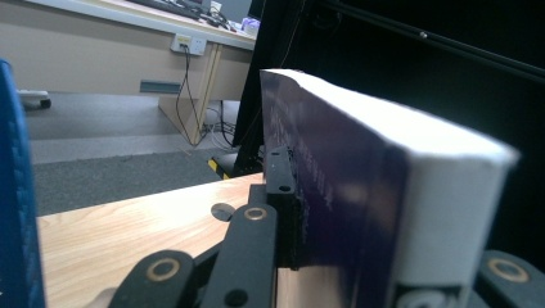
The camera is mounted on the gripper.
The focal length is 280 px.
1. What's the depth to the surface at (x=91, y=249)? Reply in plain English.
The depth of the surface at (x=91, y=249) is 37.3 cm.
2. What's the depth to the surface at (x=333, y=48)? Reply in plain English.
The depth of the surface at (x=333, y=48) is 146.3 cm.
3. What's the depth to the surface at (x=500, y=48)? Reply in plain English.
The depth of the surface at (x=500, y=48) is 90.9 cm.
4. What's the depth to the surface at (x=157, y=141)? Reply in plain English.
The depth of the surface at (x=157, y=141) is 175.0 cm.
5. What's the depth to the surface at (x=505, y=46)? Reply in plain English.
The depth of the surface at (x=505, y=46) is 90.0 cm.
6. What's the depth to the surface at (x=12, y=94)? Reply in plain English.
The depth of the surface at (x=12, y=94) is 13.9 cm.
